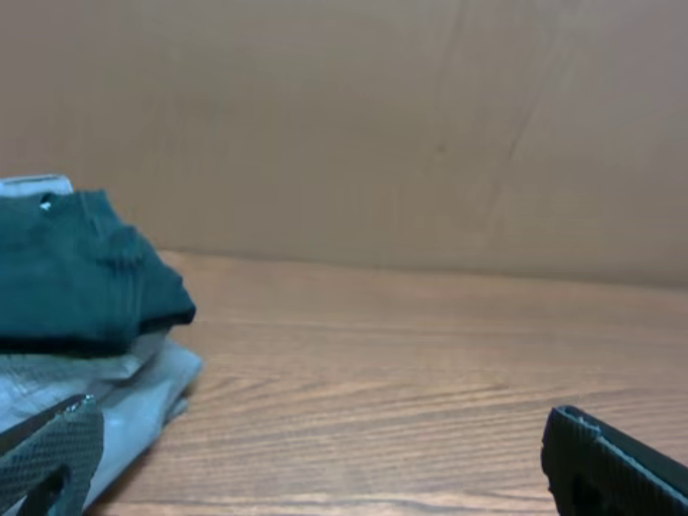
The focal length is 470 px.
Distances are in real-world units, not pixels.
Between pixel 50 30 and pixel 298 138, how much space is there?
28.0 cm

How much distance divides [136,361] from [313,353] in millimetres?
194

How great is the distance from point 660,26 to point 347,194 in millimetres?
432

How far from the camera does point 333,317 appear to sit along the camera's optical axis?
20.77 inches

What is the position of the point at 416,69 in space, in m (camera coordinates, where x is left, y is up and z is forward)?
(-0.084, 0.221, 0.549)

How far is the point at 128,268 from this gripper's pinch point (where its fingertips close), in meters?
0.243

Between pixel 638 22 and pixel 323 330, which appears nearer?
pixel 323 330

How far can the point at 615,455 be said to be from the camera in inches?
2.96

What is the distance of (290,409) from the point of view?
0.385 meters

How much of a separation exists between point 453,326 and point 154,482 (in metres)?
0.369

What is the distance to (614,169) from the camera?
2.207ft

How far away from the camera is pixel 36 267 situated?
0.884 feet

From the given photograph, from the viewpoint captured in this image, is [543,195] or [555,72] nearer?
[555,72]

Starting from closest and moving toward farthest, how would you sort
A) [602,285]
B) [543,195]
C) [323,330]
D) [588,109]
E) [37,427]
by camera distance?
[37,427], [323,330], [588,109], [543,195], [602,285]

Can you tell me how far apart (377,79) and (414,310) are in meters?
0.279

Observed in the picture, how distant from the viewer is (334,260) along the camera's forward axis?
0.660 m

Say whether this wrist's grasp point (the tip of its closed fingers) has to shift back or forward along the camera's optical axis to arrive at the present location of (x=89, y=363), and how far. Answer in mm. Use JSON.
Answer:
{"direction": "forward", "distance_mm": 177}

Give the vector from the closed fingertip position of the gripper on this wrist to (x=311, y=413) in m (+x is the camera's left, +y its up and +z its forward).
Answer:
(0.023, -0.095, 0.290)

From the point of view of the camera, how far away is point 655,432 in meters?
0.443

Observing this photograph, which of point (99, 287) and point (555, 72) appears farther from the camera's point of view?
point (555, 72)

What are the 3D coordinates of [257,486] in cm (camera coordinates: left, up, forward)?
(5.9, -15.6, 31.3)

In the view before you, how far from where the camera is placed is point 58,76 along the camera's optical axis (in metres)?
0.486

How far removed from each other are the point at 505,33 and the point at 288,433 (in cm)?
49.7

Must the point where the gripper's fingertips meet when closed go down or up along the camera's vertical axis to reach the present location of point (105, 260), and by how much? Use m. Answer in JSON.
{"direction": "up", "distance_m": 0.032}

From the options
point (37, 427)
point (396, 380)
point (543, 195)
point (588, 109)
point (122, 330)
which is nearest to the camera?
point (37, 427)

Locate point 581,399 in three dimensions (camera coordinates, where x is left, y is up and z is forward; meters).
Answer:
(-0.237, -0.141, 0.471)

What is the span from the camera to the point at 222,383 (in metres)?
0.400
